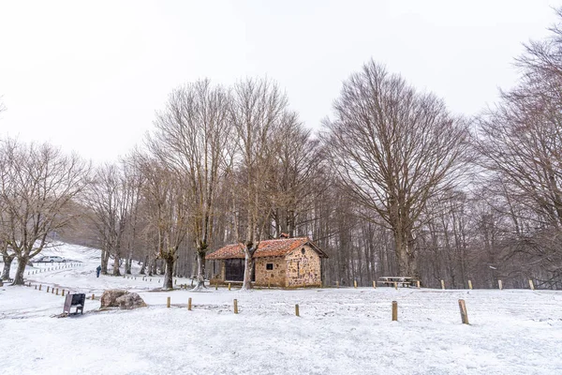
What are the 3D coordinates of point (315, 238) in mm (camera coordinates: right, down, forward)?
(4466, 6669, 38719)

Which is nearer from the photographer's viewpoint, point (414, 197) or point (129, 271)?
point (414, 197)

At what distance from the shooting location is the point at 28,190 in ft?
97.4

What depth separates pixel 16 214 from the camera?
2825 cm

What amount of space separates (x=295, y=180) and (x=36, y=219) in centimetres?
2781

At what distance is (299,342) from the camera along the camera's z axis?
8.55 metres

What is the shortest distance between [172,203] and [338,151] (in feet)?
52.3

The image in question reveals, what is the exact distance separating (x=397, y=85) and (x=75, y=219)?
35093 millimetres

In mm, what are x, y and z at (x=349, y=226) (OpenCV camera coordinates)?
(7840, 4427, 33750)

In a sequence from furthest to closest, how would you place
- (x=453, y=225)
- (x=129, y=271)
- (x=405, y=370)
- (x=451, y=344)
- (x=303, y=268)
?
(x=129, y=271)
(x=453, y=225)
(x=303, y=268)
(x=451, y=344)
(x=405, y=370)

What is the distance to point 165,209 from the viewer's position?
26.7 meters

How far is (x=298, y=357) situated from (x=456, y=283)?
3909 centimetres

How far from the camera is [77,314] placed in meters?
13.8

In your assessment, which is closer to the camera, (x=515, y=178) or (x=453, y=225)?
(x=515, y=178)

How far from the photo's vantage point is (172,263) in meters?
26.9

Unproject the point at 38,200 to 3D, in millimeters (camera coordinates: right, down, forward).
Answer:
(-24458, 1277, 29938)

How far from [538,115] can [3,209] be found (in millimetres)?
37829

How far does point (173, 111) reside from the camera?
25094 millimetres

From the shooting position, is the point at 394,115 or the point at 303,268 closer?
the point at 394,115

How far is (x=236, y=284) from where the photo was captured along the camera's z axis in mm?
29672

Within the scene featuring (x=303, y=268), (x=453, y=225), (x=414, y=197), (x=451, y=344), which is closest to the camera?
(x=451, y=344)

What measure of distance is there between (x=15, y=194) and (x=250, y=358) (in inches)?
1303

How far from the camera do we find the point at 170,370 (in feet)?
23.0
